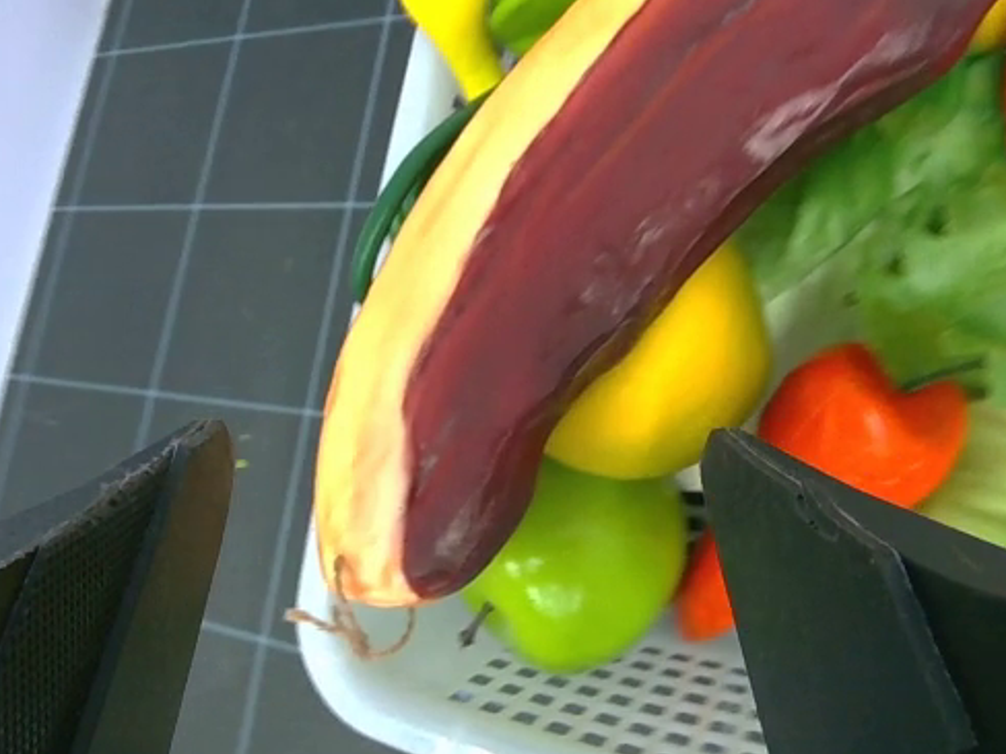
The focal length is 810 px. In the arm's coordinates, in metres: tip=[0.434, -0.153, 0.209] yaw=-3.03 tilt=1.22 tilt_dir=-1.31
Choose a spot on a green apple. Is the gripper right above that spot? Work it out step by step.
Green apple: at (582, 579)
Going straight down, the gripper lands at: (539, 480)
Error right in the picture ≈ -0.004 m
Error up in the picture ≈ -0.021 m
Picture right, in the arm's axes = (cos(yaw), sin(yaw)) = (cos(-3.03), sin(-3.03)) = (-0.994, -0.111)
Picture up, in the arm's axes = (-sin(yaw), cos(yaw)) = (0.111, -0.994)
Move = error right × picture right + error up × picture up = -0.004 × (-0.994, -0.111) + (-0.021) × (0.111, -0.994) = (0.002, 0.021) m
New position = tip + move = (0.434, -0.153) + (0.002, 0.021) = (0.436, -0.132) m
Distance to move = √(0.002² + 0.021²) = 0.021 m
Lined up (within 0.02 m)? 0.021 ≥ 0.02, so no
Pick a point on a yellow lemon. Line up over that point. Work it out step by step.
Yellow lemon: at (693, 375)
Going straight down, the gripper lands at: (539, 480)
Error right in the picture ≈ 0.035 m
Error up in the picture ≈ 0.024 m
Picture right, in the arm's axes = (cos(yaw), sin(yaw)) = (cos(-3.03), sin(-3.03)) = (-0.994, -0.111)
Picture up, in the arm's axes = (-sin(yaw), cos(yaw)) = (0.111, -0.994)
Move = error right × picture right + error up × picture up = 0.035 × (-0.994, -0.111) + 0.024 × (0.111, -0.994) = (-0.032, -0.028) m
New position = tip + move = (0.434, -0.153) + (-0.032, -0.028) = (0.402, -0.181) m
Distance to move = √((-0.032)² + (-0.028)²) = 0.043 m
Already lined up (within 0.02 m)? 0.043 ≥ 0.02, so no
